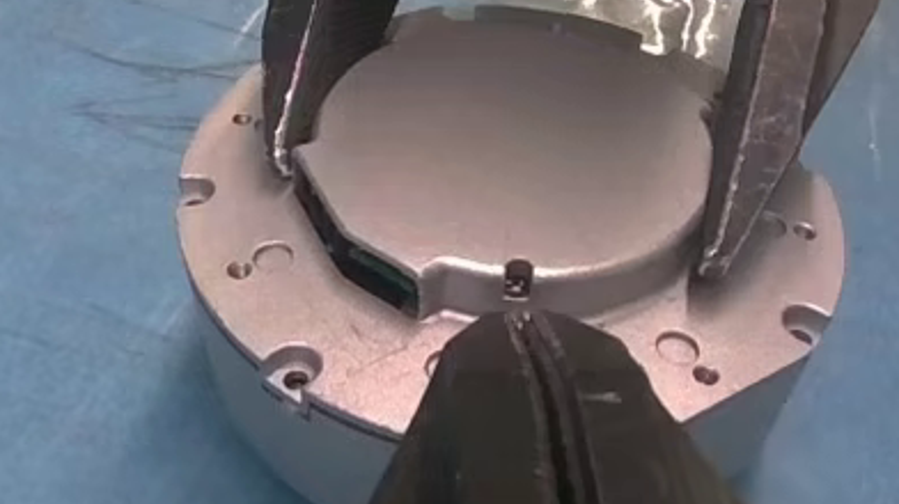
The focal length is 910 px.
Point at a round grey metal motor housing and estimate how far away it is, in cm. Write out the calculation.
Location: (507, 156)
Edges: (195, 290), (837, 211)
Span in pixels = sqrt((837 - 195)^2 + (290 - 211)^2) = 647 px
Real span: about 8.9 cm
Distance from the camera = focal length * real span / span in pixels = 910 * 8.9 / 647 = 12.5 cm
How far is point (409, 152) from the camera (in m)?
0.123
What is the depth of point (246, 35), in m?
0.222
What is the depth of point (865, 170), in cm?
19.3
